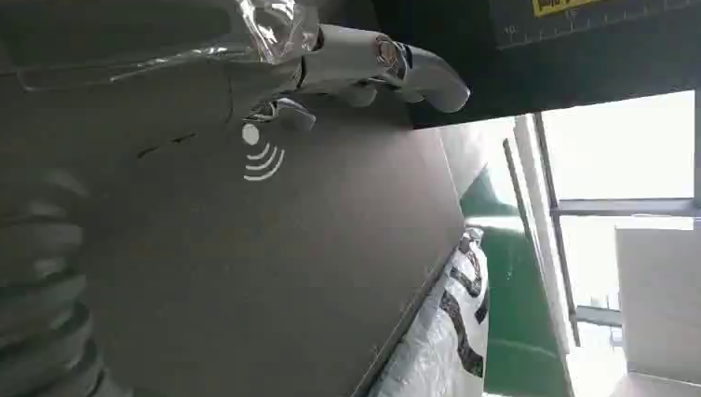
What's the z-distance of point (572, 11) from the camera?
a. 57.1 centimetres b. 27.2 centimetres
b
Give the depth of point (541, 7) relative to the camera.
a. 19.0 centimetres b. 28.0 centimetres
b
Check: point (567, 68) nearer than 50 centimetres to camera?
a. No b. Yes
b
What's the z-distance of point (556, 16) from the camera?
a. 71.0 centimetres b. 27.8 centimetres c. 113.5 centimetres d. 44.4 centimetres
b
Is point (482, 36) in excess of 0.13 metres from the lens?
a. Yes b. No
a
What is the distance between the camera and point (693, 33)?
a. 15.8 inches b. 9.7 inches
b
